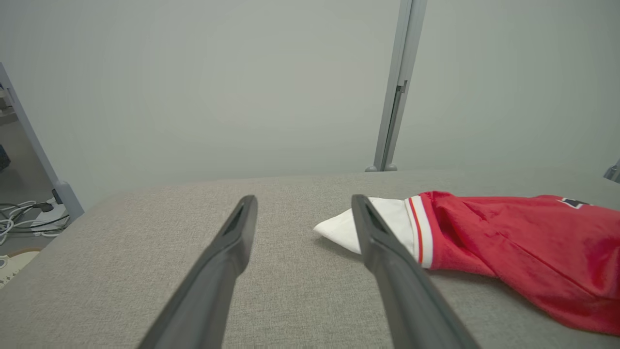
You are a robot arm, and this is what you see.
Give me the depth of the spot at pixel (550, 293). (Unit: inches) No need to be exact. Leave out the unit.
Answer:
8
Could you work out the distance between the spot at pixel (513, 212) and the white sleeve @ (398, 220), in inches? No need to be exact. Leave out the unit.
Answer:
5
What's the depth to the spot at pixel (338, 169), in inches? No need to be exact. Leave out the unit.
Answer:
31
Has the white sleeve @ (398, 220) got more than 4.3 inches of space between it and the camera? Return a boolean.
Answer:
True
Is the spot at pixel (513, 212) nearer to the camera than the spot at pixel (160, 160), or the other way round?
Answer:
spot at pixel (513, 212)
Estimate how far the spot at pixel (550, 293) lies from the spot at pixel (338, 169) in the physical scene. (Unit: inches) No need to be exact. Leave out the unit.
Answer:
24
